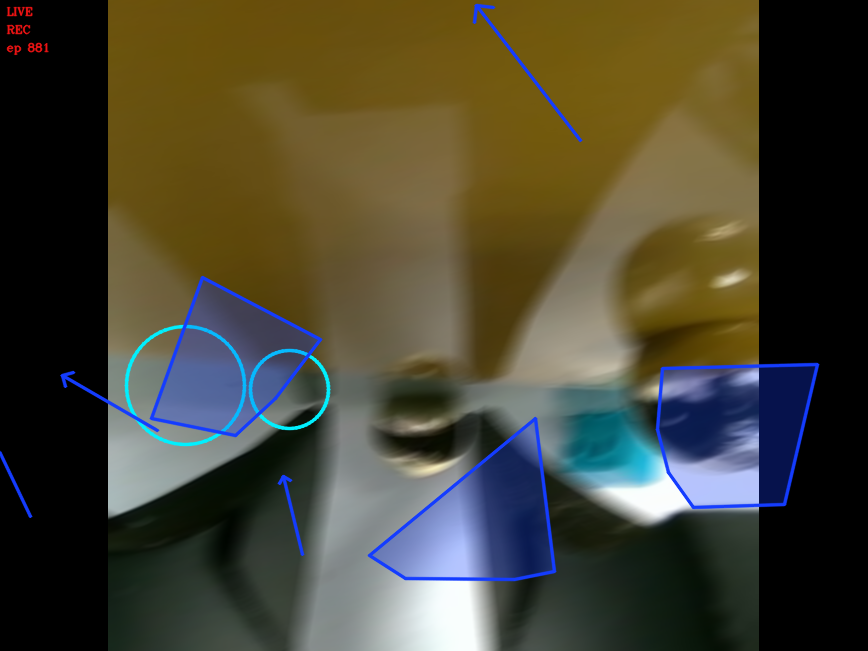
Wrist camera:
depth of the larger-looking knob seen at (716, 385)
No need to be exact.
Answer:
Approx. 73 mm
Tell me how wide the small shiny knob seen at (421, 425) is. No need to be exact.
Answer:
Approx. 21 mm
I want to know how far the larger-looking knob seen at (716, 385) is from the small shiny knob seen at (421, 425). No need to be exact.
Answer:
Approx. 77 mm
